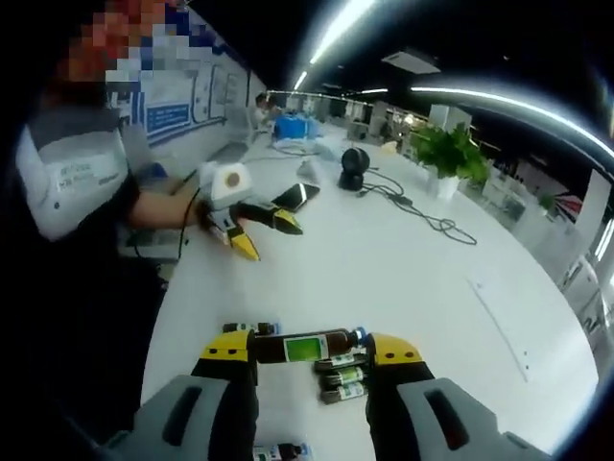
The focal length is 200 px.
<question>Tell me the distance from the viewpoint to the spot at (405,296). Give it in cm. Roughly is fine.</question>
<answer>31 centimetres from the camera.</answer>
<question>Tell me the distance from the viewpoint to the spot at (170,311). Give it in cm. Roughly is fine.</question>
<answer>22 centimetres from the camera.</answer>
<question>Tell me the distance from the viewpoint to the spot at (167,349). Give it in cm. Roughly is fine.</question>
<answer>18 centimetres from the camera.</answer>
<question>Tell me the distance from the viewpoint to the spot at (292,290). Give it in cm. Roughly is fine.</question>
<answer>30 centimetres from the camera.</answer>
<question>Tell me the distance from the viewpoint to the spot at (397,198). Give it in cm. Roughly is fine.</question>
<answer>64 centimetres from the camera.</answer>
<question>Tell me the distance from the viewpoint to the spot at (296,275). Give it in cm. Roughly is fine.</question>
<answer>33 centimetres from the camera.</answer>
